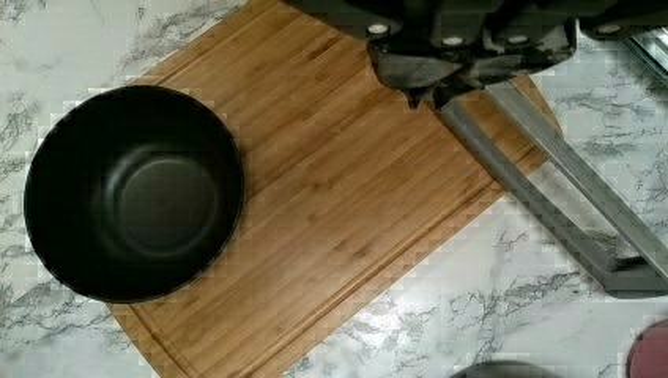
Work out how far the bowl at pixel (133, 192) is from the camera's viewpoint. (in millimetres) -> approx. 437 millimetres
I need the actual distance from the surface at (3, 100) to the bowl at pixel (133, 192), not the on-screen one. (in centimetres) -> approx. 18.2 centimetres
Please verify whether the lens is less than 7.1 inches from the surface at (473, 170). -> no
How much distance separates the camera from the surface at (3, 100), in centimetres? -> approx. 48.4 centimetres
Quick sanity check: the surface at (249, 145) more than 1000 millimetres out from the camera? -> no
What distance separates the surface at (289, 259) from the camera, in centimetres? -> approx. 42.5 centimetres
